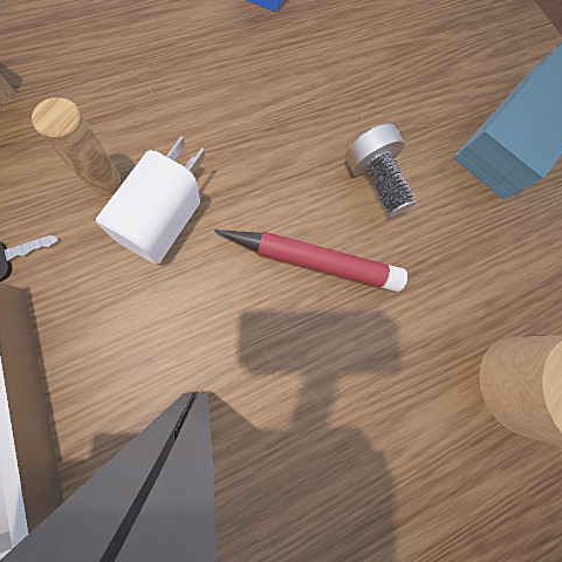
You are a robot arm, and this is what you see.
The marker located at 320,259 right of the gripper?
Yes.
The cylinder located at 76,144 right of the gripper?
No.
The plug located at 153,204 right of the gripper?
No.
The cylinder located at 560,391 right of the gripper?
Yes.
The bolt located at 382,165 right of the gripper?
Yes.
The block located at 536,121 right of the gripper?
Yes.
